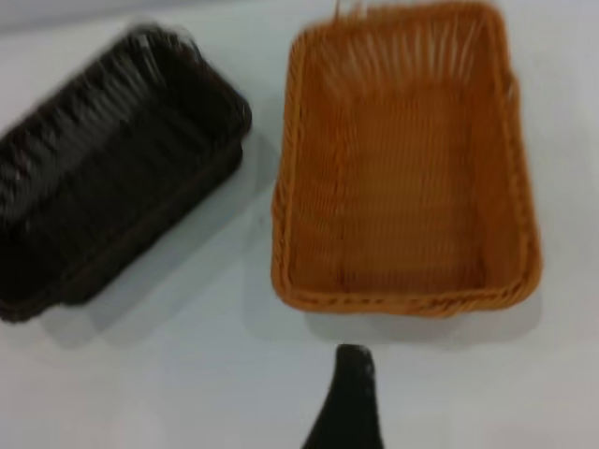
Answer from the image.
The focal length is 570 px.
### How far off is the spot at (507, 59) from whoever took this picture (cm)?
46.7 cm

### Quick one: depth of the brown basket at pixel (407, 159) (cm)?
53.8 cm

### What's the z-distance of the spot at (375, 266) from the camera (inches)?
19.7 in

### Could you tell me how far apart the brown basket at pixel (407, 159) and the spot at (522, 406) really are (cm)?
23.5 cm

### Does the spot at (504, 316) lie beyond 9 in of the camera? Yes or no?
yes

